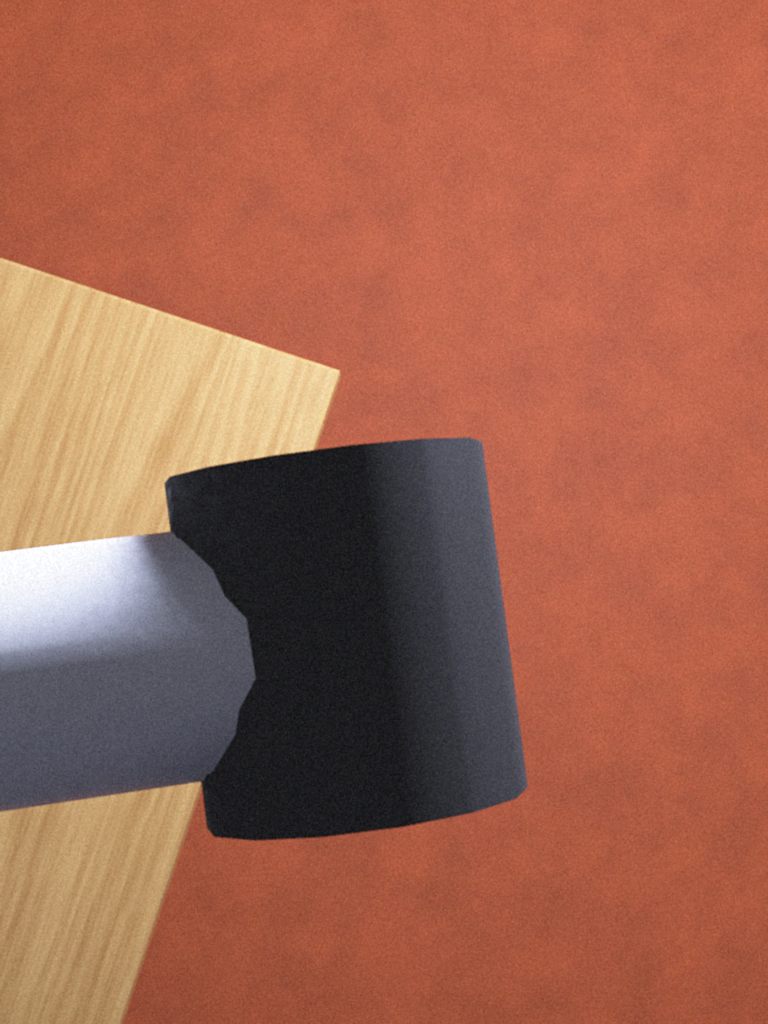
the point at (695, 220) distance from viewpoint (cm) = 187
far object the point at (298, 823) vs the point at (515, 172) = point at (515, 172)
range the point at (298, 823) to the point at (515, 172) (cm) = 163
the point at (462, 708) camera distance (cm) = 33
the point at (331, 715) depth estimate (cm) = 32
